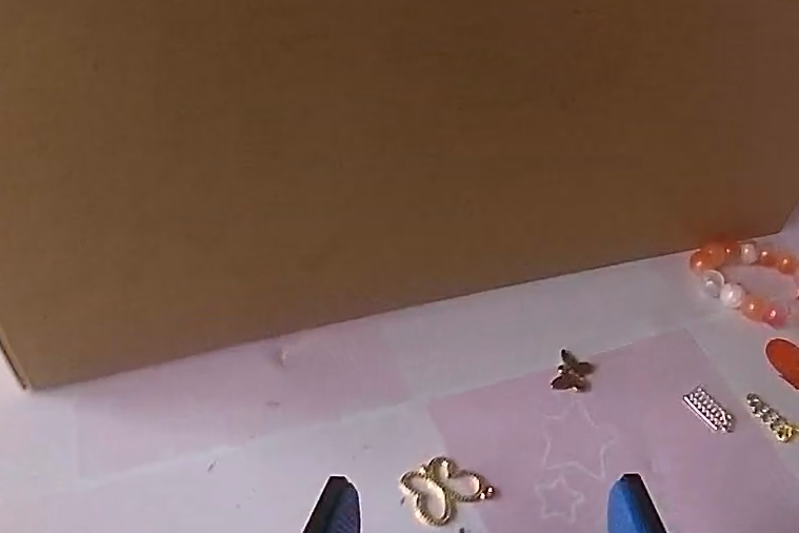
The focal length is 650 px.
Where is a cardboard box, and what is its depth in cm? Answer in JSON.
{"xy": [376, 126], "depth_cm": 14.0}
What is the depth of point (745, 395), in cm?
19.7
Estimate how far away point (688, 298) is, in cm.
22.4
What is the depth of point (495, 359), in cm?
18.9
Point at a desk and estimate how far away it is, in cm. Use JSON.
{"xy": [183, 489], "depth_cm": 14.3}
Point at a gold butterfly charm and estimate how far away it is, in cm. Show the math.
Pixel: (445, 490)
Edges: (410, 511), (470, 471)
Apparent size = √((470 − 410)² + (511 − 471)²) = 72 px
Actual size ≈ 1.8 cm
Depth = focal length × actual size ÷ apparent size = 650 × 1.8 ÷ 72 = 16.2 cm
